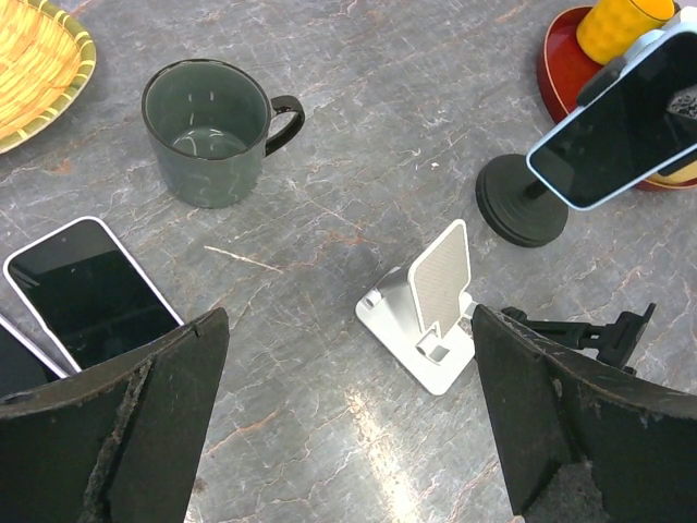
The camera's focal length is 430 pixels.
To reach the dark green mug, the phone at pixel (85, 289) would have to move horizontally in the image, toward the right.
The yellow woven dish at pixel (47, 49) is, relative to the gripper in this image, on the left.
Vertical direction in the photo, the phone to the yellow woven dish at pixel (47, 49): up.
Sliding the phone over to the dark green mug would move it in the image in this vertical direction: up.
